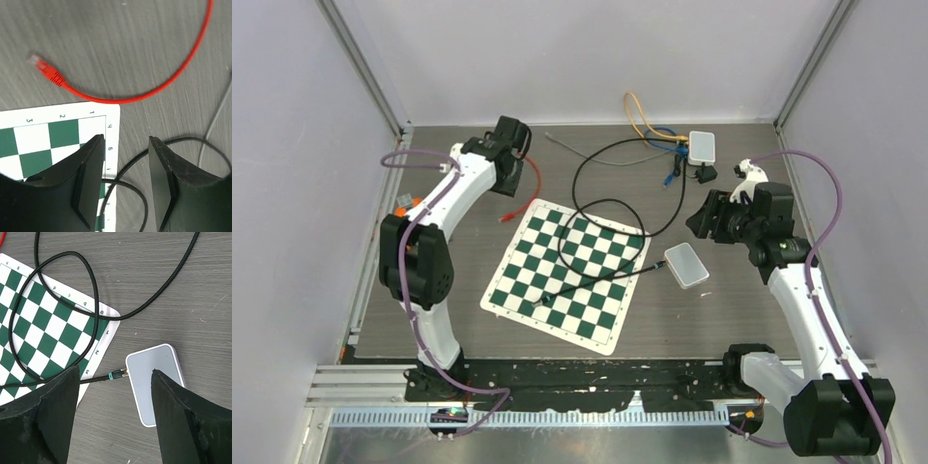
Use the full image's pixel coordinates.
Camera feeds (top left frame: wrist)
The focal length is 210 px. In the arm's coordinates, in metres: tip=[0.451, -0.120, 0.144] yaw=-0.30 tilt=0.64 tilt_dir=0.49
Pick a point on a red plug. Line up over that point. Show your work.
Red plug: pixel (50, 74)
Where the gripper would land: (78, 94)
Offset right in the image ≈ -0.026 m
Offset up in the image ≈ 0.026 m
Image right, in the arm's axes = (cos(yaw), sin(yaw)) = (cos(-0.30), sin(-0.30)) = (0.955, -0.296)
Image up, in the arm's axes = (-sin(yaw), cos(yaw)) = (0.296, 0.955)
Move = offset right × image right + offset up × image up = -0.026 × (0.955, -0.296) + 0.026 × (0.296, 0.955) = (-0.017, 0.033) m
Goal = tip + move = (0.451, -0.120) + (-0.017, 0.033) = (0.434, -0.087) m
Distance to move = √((-0.017)² + 0.033²) = 0.037 m
Lined up to begin with (within 0.02 m)? 0.037 ≥ 0.02, so no
